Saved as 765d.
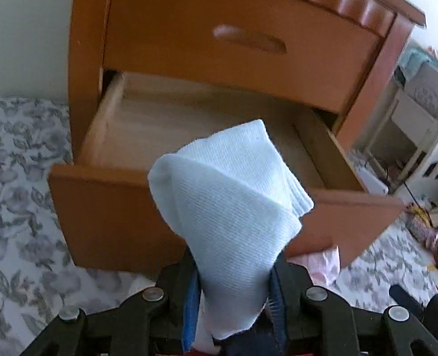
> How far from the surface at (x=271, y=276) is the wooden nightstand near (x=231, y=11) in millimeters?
307 mm.
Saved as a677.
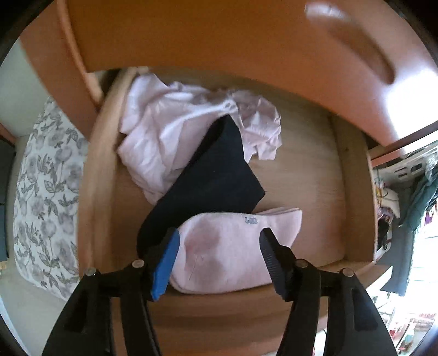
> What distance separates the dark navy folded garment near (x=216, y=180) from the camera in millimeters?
150 mm.
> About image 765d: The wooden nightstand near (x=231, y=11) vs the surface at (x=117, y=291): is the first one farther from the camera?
No.
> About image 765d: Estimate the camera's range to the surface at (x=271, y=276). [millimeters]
92 mm.
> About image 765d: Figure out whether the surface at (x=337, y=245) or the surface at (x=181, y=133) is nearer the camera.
The surface at (x=337, y=245).
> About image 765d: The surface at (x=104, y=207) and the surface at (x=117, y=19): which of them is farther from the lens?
The surface at (x=117, y=19).
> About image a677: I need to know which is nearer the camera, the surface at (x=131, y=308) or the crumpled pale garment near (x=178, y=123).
The surface at (x=131, y=308).
